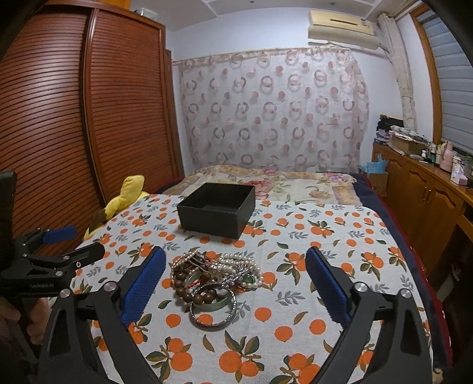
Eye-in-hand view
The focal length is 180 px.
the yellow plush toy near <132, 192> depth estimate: 66.4 cm
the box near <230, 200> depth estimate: 44.0 cm
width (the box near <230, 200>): 15.5 cm
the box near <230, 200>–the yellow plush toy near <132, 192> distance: 47.1 cm
